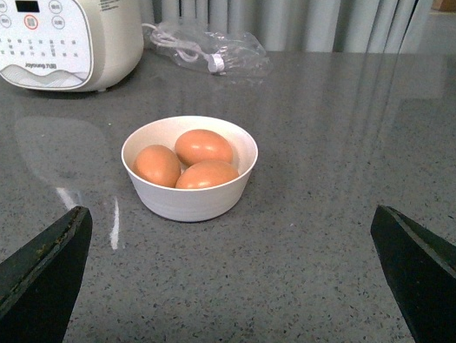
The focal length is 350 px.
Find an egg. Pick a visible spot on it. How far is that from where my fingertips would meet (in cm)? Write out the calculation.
Where the fingertips would meet: at (224, 216), depth: about 10.0 cm
Egg: at (156, 164), depth: about 29.2 cm
Ahead = object depth - fingertip depth = 29.2 - 10.0 = 19.2 cm
Right of the fingertips: about -4.2 cm
Down from the fingertips: about 0.0 cm
Distance = sqrt(ahead^2 + right^2 + down^2) = sqrt(19.2^2 + (-4.2)^2 + 0.0^2) = 19.7 cm
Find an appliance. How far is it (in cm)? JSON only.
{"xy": [60, 12], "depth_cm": 43.1}
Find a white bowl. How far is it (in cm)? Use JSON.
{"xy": [189, 205], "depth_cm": 27.0}
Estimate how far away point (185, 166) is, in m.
0.335
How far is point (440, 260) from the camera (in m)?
0.075
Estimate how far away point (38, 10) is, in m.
0.432
